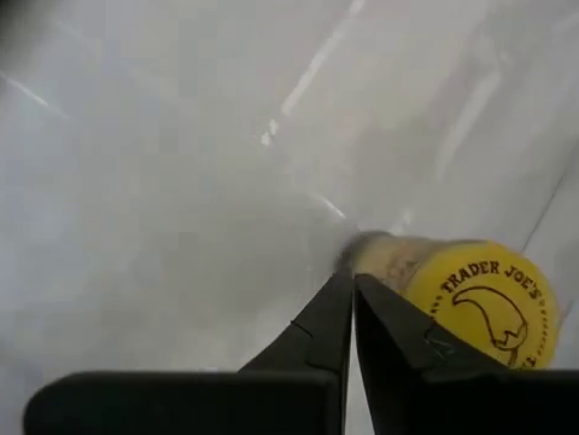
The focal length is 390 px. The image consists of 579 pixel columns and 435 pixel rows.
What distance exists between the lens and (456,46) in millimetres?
224

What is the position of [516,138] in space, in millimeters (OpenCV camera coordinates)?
(138, -48, 228)

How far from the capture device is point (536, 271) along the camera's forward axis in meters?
0.113

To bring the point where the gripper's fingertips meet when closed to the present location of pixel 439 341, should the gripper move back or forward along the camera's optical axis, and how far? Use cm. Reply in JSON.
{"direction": "back", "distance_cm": 4.3}

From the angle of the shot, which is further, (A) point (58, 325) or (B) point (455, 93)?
(B) point (455, 93)

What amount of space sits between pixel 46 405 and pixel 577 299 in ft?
0.934

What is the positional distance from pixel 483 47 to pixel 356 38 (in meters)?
0.079

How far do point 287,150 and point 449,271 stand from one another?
124 millimetres

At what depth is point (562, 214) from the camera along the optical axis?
0.231 metres

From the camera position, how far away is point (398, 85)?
0.220m

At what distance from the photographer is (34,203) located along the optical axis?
0.200 m

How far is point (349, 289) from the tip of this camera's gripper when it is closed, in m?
0.017

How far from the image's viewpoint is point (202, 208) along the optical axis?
0.209 meters

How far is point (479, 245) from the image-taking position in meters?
0.113

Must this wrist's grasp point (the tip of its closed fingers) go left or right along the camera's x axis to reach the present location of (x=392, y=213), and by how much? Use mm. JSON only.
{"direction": "right", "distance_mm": 41}

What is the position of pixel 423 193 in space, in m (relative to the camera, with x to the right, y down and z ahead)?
(0.078, -0.014, 0.222)

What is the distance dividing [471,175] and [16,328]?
0.838 feet

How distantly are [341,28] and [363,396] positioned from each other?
20.8 centimetres

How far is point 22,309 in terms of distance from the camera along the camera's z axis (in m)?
0.199

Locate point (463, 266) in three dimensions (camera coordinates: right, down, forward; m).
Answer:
(0.051, 0.014, 0.111)

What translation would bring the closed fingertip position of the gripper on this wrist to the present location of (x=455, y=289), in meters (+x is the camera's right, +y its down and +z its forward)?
(0.030, 0.001, 0.001)

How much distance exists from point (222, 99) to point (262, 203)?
58 mm

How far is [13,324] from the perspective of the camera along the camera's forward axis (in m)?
0.199
